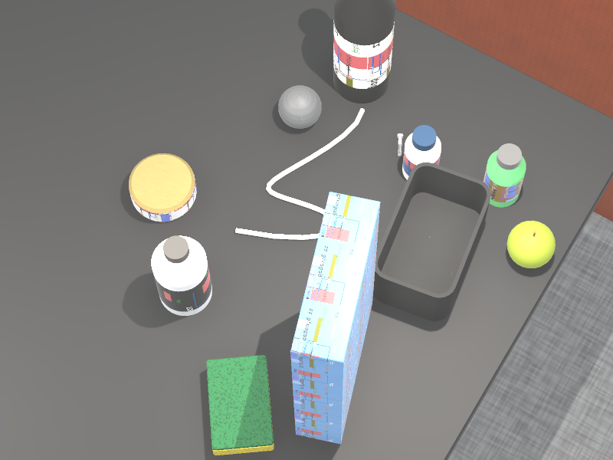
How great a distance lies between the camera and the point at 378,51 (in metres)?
1.895

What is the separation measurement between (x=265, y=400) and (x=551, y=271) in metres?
0.401

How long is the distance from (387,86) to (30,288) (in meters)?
0.537

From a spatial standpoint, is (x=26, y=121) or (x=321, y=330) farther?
(x=26, y=121)

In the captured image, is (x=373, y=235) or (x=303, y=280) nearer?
(x=373, y=235)

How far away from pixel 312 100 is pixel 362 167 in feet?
0.359

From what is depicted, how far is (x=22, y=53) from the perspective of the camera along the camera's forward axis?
2048mm

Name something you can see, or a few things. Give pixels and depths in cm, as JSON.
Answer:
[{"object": "sponge", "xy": [240, 405], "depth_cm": 181.3}, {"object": "ball", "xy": [299, 106], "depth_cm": 194.9}]

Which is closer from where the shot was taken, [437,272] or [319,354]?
[319,354]

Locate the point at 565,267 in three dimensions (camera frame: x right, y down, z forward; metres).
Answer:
(0.449, 0.066, 2.623)

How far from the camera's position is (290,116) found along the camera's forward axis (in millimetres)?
1955

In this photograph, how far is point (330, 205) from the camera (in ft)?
5.298

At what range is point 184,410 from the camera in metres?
1.842

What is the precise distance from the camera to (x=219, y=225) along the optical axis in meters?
1.941

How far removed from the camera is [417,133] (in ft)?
6.180

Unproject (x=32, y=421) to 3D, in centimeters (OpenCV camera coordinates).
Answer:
(-33.3, 23.3, 183.8)

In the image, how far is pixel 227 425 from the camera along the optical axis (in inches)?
70.99

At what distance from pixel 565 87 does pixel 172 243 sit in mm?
857
